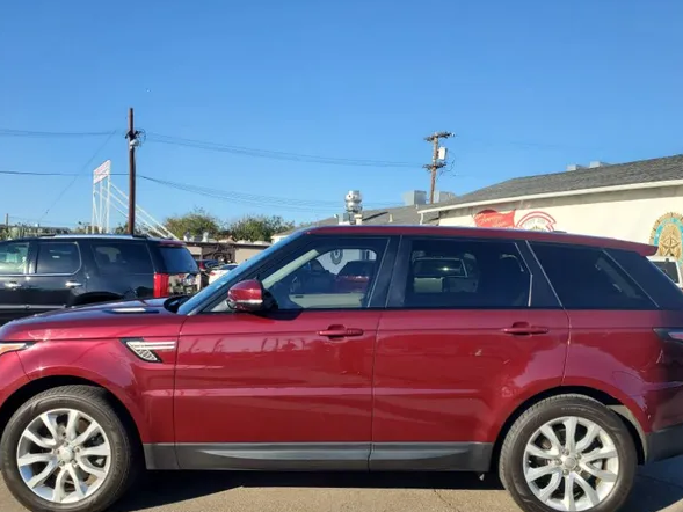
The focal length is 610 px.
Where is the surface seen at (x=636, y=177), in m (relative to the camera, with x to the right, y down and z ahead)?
(8.49, -2.25, 17.65)

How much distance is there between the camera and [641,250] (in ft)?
13.7

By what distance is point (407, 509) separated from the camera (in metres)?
3.92

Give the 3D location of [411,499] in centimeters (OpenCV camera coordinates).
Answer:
(47, 164, 407)

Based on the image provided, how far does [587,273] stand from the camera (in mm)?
4009

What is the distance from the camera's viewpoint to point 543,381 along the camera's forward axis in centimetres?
368

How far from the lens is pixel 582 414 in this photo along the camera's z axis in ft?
12.1

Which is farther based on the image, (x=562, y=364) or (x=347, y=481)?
(x=347, y=481)

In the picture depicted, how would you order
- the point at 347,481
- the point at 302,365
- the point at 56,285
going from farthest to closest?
the point at 56,285 → the point at 347,481 → the point at 302,365

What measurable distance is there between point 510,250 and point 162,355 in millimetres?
2303

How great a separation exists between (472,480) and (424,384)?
1283mm

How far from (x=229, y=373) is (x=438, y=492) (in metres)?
1.75

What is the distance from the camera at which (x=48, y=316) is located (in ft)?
13.1

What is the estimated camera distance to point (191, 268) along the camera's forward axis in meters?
9.52

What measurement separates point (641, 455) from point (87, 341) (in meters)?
3.50

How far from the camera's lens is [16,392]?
375 centimetres

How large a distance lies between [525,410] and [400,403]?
2.62ft

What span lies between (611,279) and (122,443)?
10.7 feet

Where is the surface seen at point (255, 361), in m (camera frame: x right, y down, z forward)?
(-0.51, 0.63, 3.63)

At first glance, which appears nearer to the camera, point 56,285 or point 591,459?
point 591,459

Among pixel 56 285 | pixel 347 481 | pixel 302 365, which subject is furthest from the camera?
pixel 56 285

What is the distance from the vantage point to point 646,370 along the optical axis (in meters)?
3.73

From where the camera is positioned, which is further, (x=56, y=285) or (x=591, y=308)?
(x=56, y=285)
